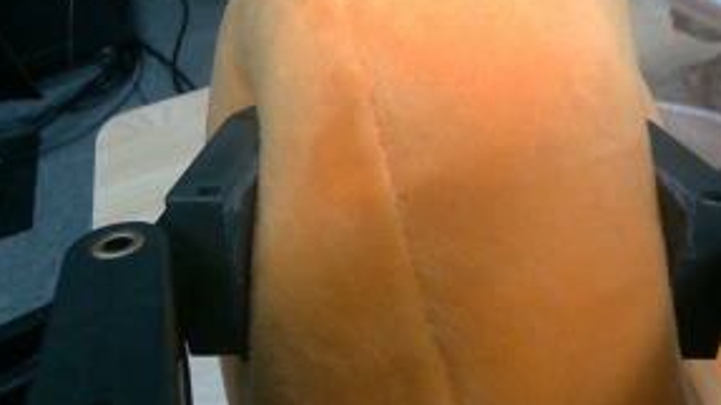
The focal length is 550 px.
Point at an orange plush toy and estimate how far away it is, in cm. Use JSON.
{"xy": [463, 305], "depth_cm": 6.9}
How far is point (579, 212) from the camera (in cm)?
7.1
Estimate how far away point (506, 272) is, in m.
0.069
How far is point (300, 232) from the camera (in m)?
0.073
